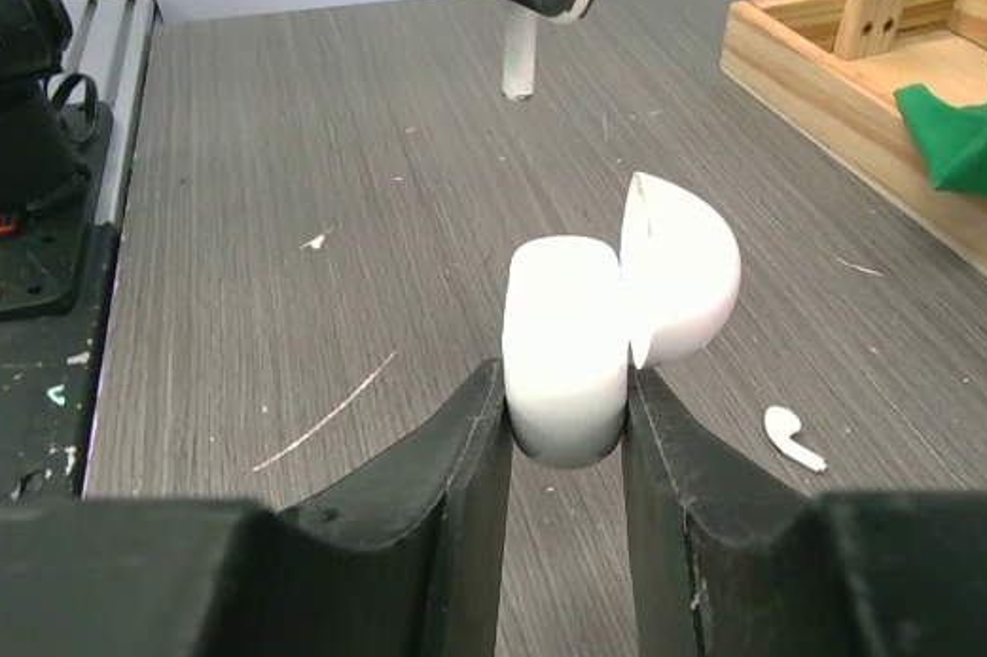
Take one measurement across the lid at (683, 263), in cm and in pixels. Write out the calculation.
Physical size ~ 2.0 cm
Opposite edges: (623, 272), (739, 256)
Apparent size = sqrt((739 - 623)**2 + (272 - 256)**2) = 117 px
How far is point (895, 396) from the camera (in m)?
0.334
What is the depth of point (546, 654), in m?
0.246
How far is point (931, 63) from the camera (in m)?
0.576
